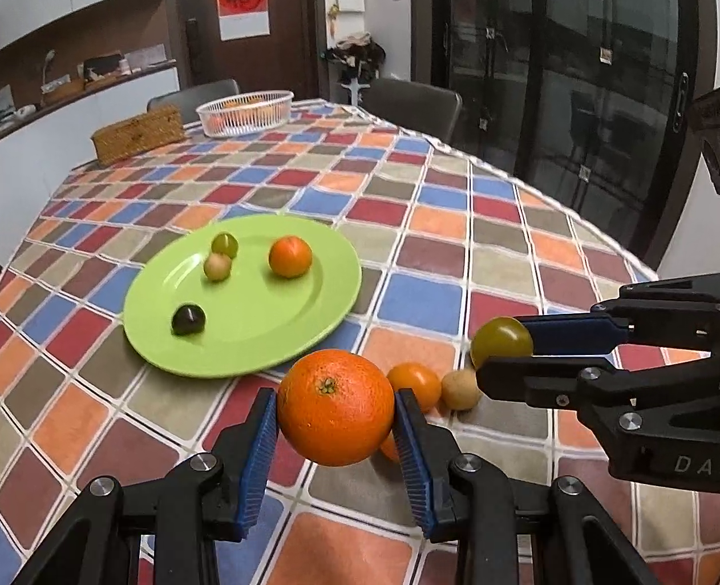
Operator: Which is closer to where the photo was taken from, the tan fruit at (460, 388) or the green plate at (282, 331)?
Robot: The tan fruit
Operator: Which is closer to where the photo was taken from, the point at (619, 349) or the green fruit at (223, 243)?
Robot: The point at (619, 349)
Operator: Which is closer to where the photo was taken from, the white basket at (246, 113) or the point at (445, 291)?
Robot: The point at (445, 291)
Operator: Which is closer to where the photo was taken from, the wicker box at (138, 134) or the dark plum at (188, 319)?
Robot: The dark plum
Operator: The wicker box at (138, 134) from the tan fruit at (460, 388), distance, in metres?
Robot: 0.948 metres
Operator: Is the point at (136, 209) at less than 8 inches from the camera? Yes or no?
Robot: No
